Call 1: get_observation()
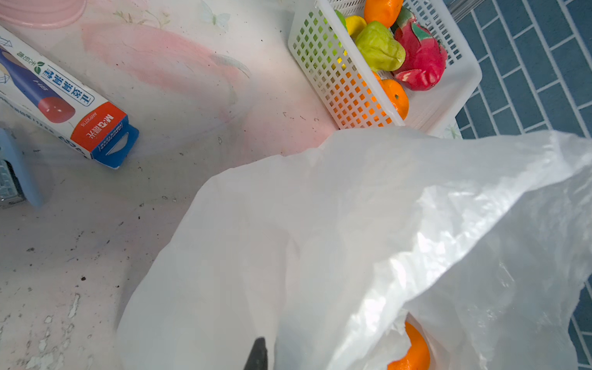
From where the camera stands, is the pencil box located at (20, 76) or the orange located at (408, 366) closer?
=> the pencil box
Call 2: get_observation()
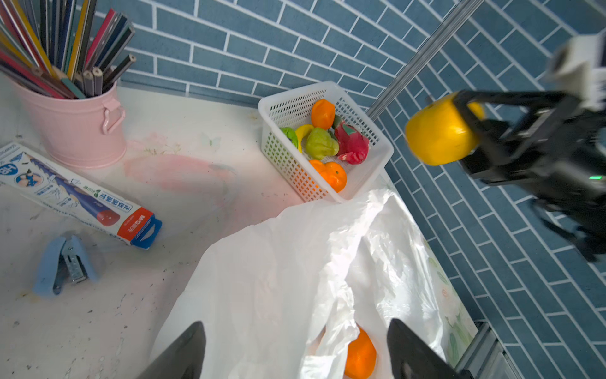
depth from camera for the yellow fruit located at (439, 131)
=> ~0.232 m
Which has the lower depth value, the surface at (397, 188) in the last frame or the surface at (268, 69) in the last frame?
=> the surface at (268, 69) in the last frame
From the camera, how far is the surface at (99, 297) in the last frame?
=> ~0.257 m
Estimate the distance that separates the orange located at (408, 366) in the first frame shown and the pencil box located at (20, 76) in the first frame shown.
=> ~0.436 m
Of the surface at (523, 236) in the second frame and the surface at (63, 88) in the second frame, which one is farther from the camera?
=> the surface at (523, 236) in the second frame
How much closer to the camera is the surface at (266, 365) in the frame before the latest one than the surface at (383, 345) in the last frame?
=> 0.225 m
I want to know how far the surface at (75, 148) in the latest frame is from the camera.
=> ~0.280 m
